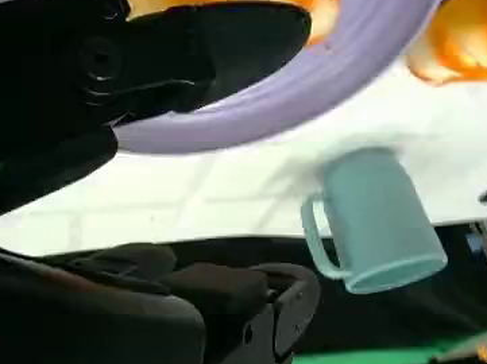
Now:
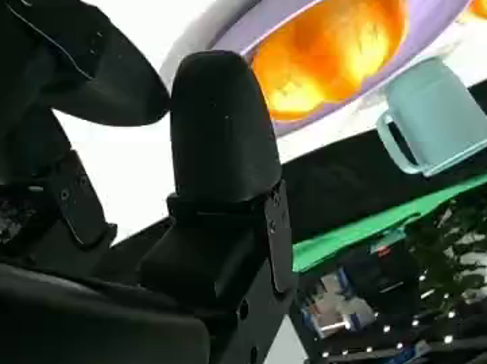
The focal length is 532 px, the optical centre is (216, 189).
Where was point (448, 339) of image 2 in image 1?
out of view
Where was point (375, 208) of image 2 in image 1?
[299, 348]
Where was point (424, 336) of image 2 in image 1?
out of view
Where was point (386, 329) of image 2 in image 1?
out of view
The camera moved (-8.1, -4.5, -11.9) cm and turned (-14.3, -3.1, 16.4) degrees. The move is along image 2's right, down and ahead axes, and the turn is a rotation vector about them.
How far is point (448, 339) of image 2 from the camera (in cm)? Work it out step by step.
Same point in image 1: out of view, so can't triangulate
Depth ~ 445.0 cm
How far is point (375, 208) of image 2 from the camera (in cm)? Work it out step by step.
Same point in image 1: (299, 348)
Lens distortion: small
With the camera's turn undone = (299, 348) rotated by (14.3, 3.1, -16.4) degrees = (347, 181)
Disparity in x = 347 - 375 = -28 px
Pixels from centre = 347 - 216 = 131 px
Depth = (focal length * move right - pixels from centre * move ahead) / disparity = (532 * (-8.1) - 131 * (-11.9)) / (-28) = (-4309.2 - (-1558.9)) / (-28) = -2750.3 / (-28) = 98.2 cm
